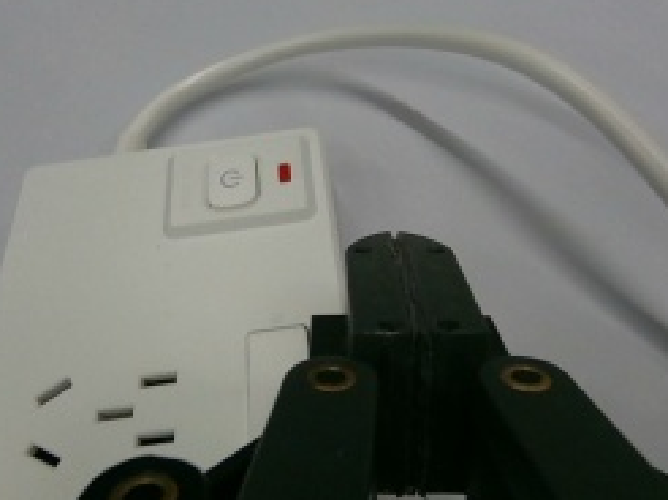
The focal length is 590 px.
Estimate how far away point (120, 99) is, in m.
0.21
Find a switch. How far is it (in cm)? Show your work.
Position in the image: (232, 167)
Opposite edges: (207, 182), (256, 182)
Size in the image = 256 - 207 = 49 px
True size: about 1.3 cm
Distance from the camera = focal length * true size / size in the image = 590 * 1.3 / 49 = 15.7 cm
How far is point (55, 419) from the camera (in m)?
0.12
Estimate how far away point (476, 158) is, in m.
0.19
